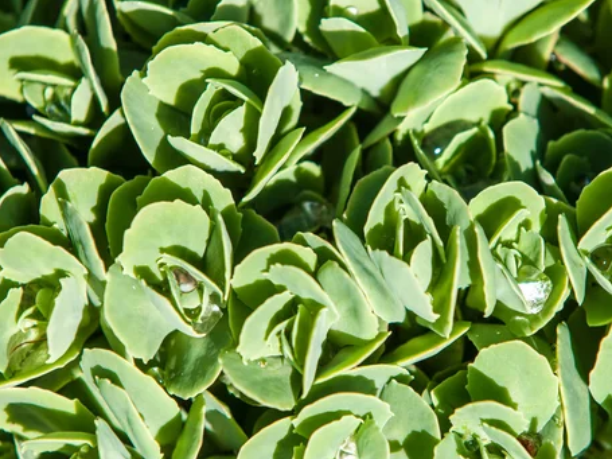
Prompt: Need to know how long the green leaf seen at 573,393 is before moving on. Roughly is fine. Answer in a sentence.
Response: That's around 0.04 meters.

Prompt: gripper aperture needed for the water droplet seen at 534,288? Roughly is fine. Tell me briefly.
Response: Roughly 0.01 meters.

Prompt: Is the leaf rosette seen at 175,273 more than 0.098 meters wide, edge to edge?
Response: Nope

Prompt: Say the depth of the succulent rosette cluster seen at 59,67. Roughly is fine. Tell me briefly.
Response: Roughly 0.40 meters.

